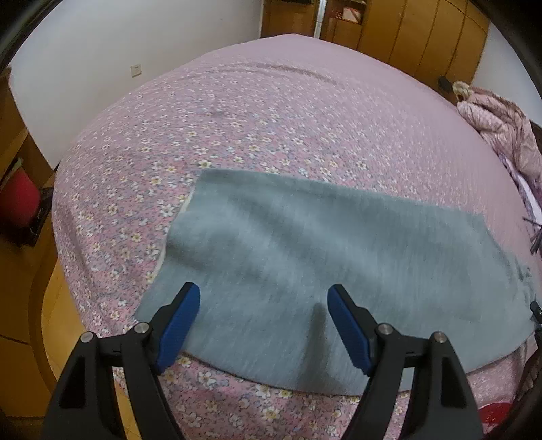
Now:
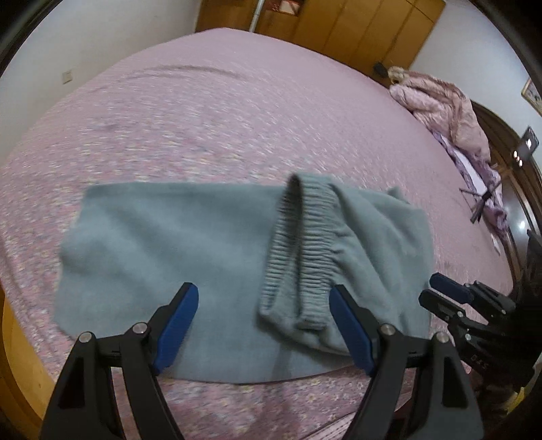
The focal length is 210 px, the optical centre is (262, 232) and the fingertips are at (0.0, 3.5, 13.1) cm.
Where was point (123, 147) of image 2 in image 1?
[238, 135]
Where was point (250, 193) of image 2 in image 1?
[385, 203]
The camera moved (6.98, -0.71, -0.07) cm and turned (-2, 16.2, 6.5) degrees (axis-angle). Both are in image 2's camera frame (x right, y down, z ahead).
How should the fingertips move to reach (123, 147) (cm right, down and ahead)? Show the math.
Same point in image 1: (238, 135)
Lens distortion: too large to triangulate
Estimated depth ≈ 19.1 cm
Right of the camera ≈ -16.3 cm
Down from the camera ≈ -10.0 cm
Offset = (right, down, depth) − fingertips = (-16.3, -10.0, 19.1) − (0.0, 3.5, 13.1) = (-16.3, -13.5, 6.0) cm
Between the fingers? no
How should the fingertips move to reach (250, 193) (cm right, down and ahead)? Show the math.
Same point in image 1: (385, 203)
Lens distortion: too large to triangulate
Estimated depth ≈ 20.0 cm
Right of the camera = (x − centre x) × depth ÷ focal length = (250 − 262) × 20.0 ÷ 210 = -1.1 cm
Down from the camera = (y − centre y) × depth ÷ focal length = (193 − 232) × 20.0 ÷ 210 = -3.7 cm
Offset = (right, down, depth) − fingertips = (-1.1, -3.7, 20.0) − (0.0, 3.5, 13.1) = (-1.1, -7.2, 6.9) cm
Between the fingers? no
